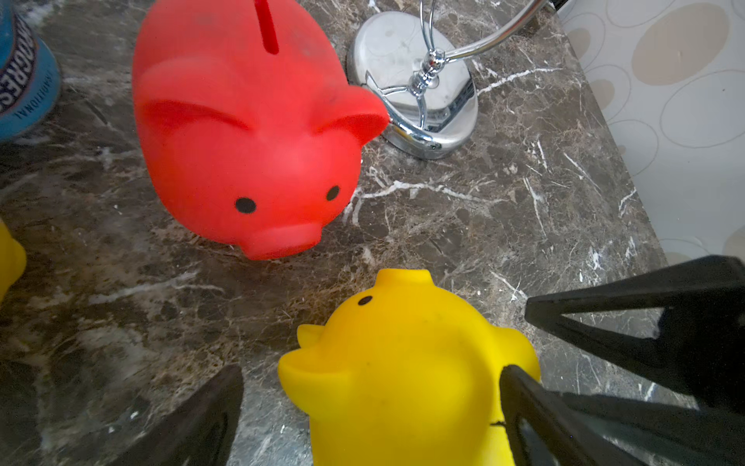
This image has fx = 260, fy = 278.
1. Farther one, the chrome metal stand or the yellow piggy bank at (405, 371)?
The chrome metal stand, I'd say.
